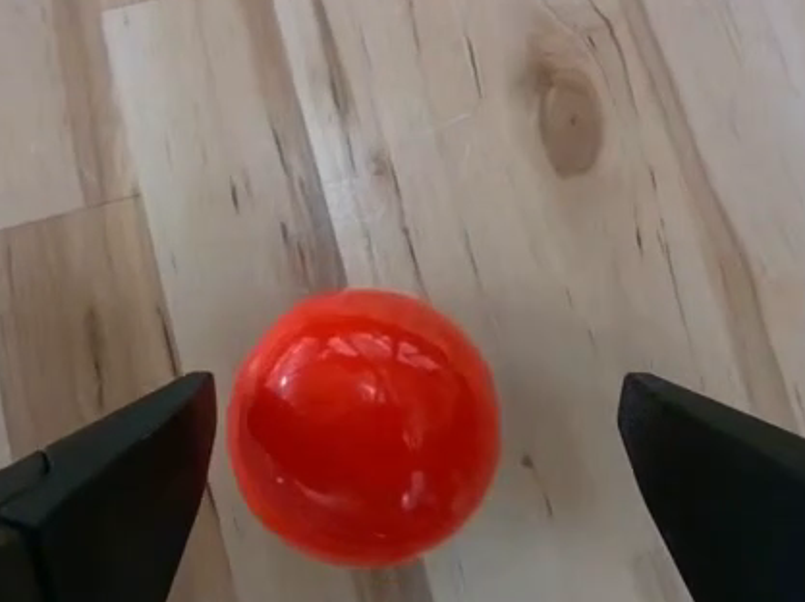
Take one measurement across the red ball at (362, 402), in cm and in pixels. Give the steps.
True span ≈ 5.3 cm
Edges: (362, 290), (362, 566)
Apparent span = 566 - 290 = 276 px
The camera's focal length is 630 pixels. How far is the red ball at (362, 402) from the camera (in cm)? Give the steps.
Distance = focal length * true span / apparent span = 630 * 5.3 / 276 = 12.1 cm
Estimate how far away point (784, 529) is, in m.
0.071
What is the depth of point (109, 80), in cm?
15.7
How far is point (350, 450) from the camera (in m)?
0.113
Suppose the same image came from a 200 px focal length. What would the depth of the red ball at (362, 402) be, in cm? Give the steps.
Distance = focal length * true span / apparent span = 200 * 5.3 / 276 = 3.8 cm
